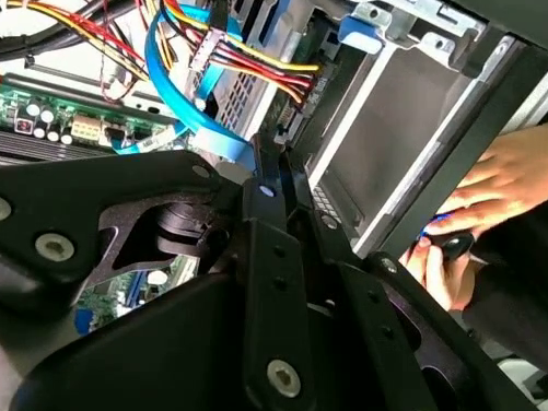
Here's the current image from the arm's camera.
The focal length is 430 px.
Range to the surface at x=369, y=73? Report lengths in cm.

19.0cm

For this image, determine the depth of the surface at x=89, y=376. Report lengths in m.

0.060m

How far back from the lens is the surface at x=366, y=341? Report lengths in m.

0.083m

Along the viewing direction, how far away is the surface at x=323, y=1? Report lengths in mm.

173mm

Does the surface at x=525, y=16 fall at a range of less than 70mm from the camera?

No

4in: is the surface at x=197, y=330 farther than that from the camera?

No

